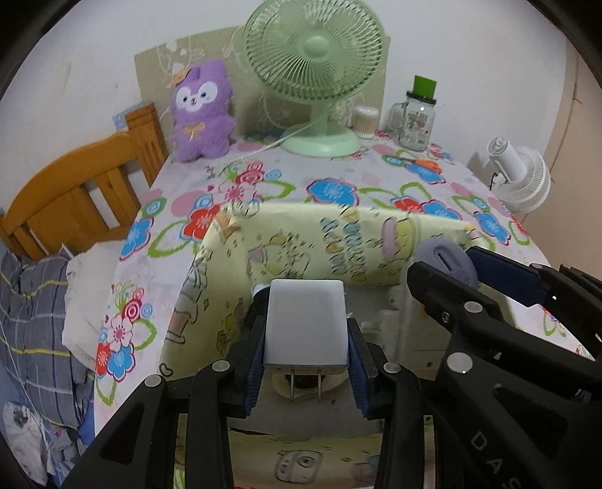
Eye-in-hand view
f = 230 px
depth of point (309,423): 14.0 cm.
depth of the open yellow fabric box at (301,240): 16.5 cm.
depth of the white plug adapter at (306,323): 10.4 cm.
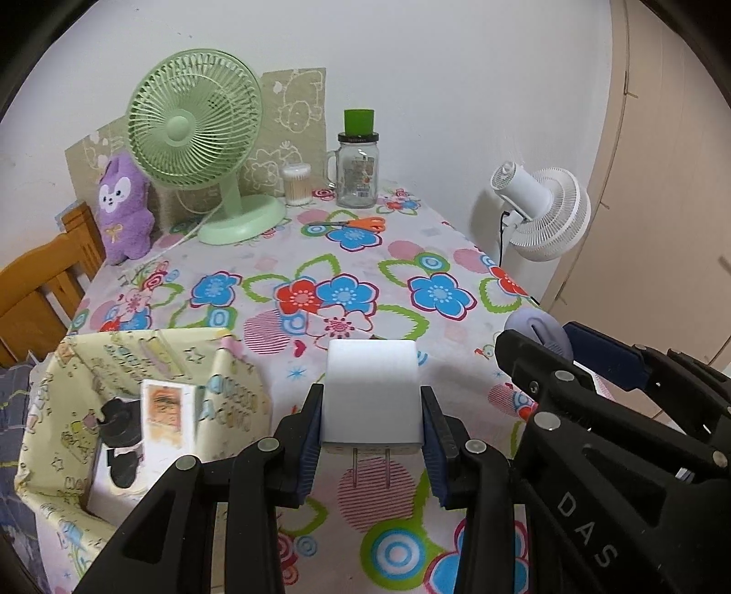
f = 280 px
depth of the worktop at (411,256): 38.0 cm.
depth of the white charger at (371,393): 10.4 cm.
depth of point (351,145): 41.0 cm.
